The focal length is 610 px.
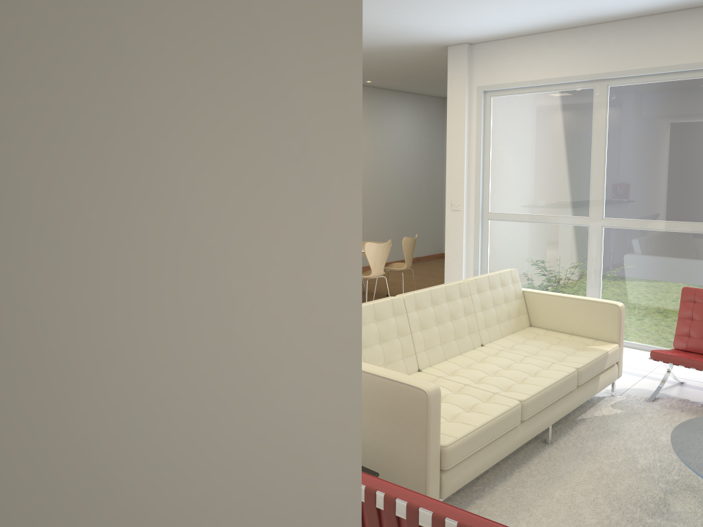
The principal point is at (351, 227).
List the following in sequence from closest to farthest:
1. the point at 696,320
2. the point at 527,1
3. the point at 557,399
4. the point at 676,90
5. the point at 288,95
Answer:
the point at 288,95 < the point at 557,399 < the point at 696,320 < the point at 527,1 < the point at 676,90

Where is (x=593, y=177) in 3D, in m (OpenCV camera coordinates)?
(2.45, -0.51, 6.16)

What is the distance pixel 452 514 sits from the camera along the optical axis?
1.65 m

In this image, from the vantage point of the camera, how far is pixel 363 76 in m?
9.33

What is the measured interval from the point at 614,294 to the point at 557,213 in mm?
1010

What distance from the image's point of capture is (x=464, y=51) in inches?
272

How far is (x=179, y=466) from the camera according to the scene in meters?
0.20

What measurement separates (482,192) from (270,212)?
275 inches

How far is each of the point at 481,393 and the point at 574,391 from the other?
0.87 meters

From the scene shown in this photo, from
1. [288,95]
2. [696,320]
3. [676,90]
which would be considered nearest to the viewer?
[288,95]

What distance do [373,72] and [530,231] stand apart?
364 centimetres

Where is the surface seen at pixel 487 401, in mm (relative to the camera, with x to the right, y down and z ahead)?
(778, 1000, 3488)

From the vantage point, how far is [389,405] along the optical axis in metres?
2.95

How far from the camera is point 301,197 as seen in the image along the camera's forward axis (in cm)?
23

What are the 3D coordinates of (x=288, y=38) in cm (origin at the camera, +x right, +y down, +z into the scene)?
(-2, -7, 22)

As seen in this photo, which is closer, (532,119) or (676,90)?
(676,90)

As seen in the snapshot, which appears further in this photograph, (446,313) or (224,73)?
(446,313)

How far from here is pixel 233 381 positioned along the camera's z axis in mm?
209

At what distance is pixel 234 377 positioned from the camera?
0.21 m

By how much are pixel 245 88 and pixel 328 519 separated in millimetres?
174

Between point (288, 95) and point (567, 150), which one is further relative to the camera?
point (567, 150)

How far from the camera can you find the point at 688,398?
184 inches

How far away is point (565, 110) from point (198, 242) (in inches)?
262
